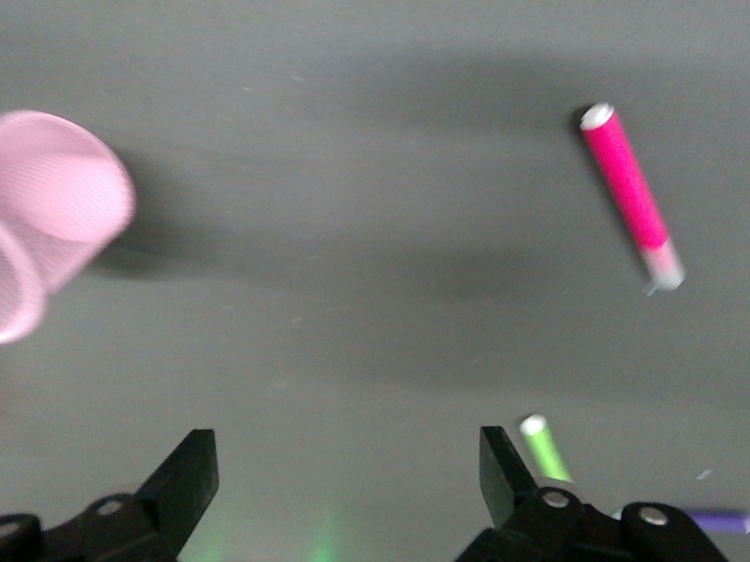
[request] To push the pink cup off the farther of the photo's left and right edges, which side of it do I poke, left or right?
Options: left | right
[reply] left
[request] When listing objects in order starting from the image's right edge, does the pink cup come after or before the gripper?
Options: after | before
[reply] after
